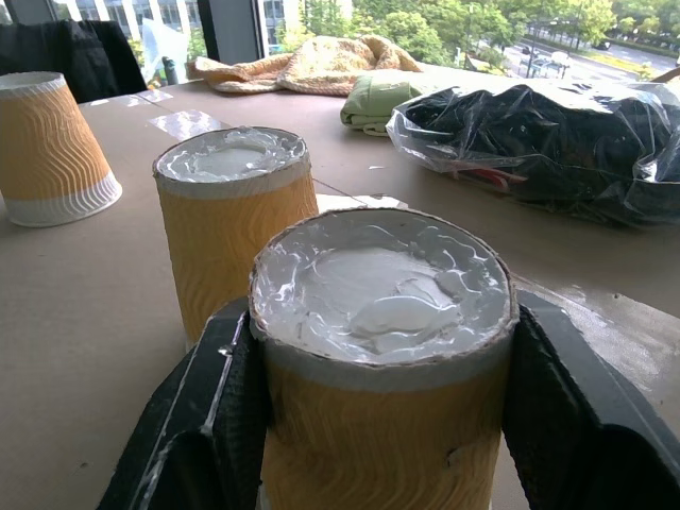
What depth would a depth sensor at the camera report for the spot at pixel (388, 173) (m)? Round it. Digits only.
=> 0.32
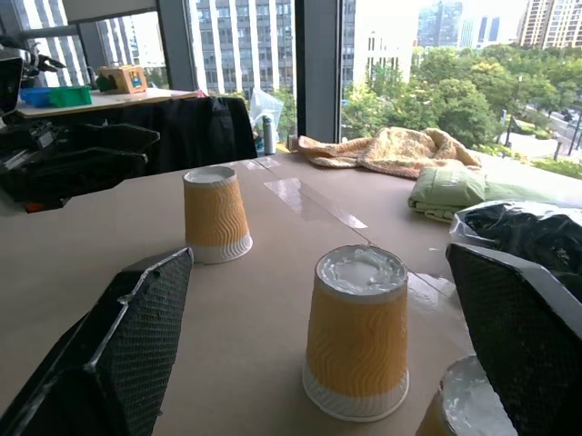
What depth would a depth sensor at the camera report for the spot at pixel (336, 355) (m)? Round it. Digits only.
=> 0.21
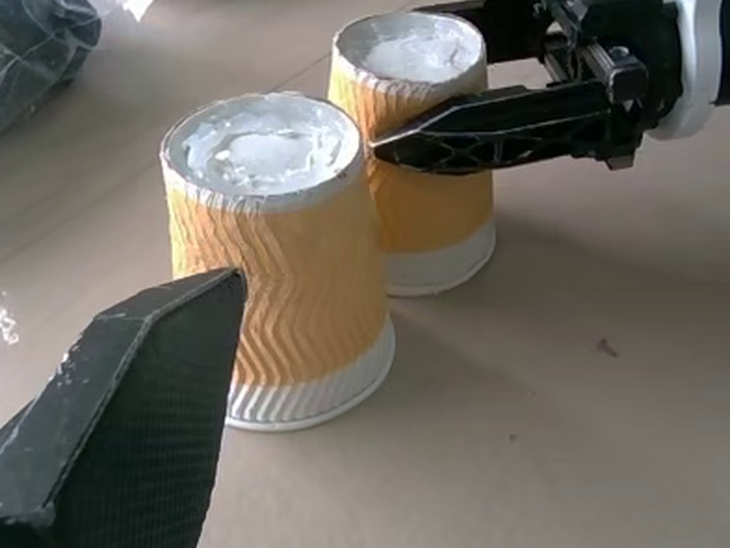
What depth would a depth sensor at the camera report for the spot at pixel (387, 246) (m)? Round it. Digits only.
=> 0.26
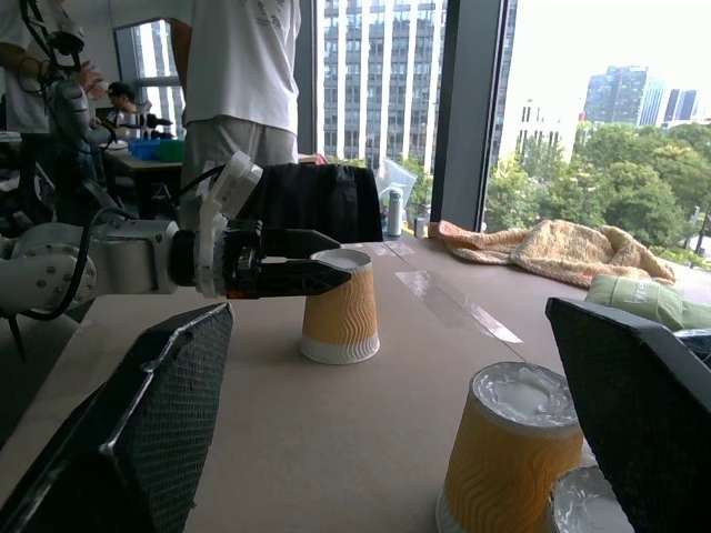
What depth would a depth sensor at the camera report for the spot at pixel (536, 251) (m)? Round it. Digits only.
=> 0.64
